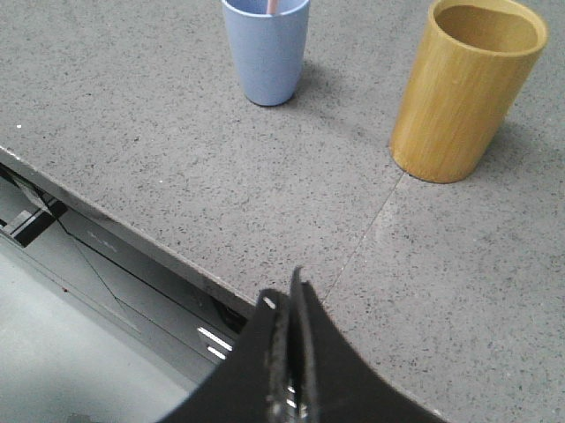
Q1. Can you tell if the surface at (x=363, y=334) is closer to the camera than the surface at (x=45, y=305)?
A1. yep

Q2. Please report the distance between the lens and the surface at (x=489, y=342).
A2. 302 mm

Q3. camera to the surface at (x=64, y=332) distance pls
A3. 1128 mm

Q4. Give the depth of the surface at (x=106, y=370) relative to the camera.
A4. 1073 mm

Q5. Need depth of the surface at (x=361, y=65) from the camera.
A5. 486 mm

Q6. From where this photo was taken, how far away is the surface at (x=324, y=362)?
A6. 77 mm

